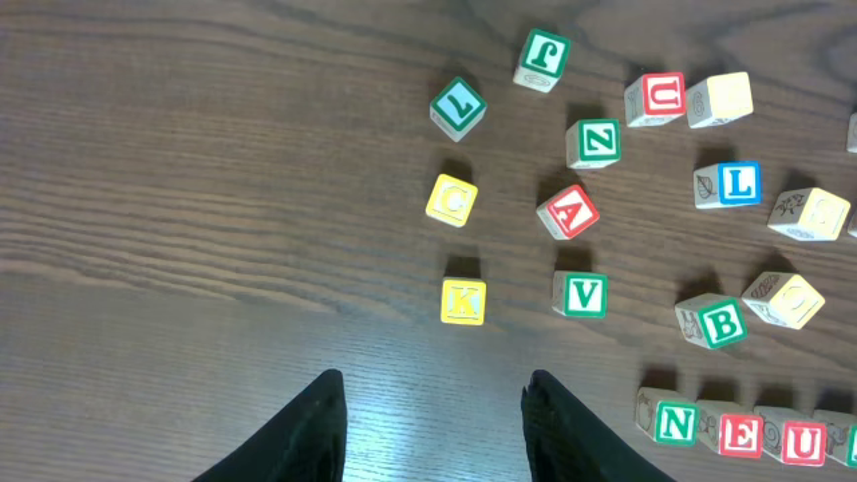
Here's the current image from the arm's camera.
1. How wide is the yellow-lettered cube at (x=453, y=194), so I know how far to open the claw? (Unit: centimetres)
Around 2.8 centimeters, I'd say.
